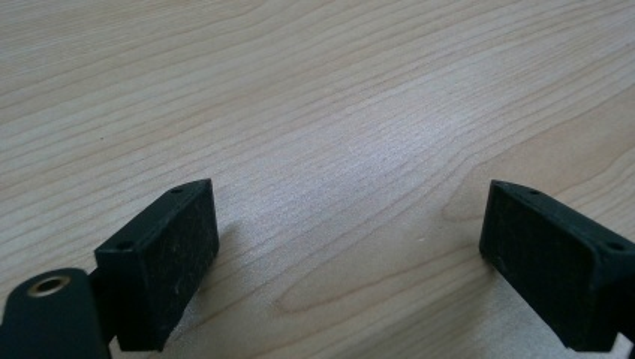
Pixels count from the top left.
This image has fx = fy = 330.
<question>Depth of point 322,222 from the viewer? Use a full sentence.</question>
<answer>The distance from the camera to point 322,222 is 106 millimeters.</answer>
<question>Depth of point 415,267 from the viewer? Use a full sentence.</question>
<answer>The distance from the camera to point 415,267 is 99 millimeters.</answer>
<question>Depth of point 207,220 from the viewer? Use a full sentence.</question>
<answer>The distance from the camera to point 207,220 is 84 millimeters.</answer>
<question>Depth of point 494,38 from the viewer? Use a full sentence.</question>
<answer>The distance from the camera to point 494,38 is 147 millimeters.</answer>
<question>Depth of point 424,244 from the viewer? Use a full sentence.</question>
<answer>The distance from the camera to point 424,244 is 103 millimeters.</answer>
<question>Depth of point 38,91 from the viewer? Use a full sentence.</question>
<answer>The distance from the camera to point 38,91 is 131 millimeters.</answer>
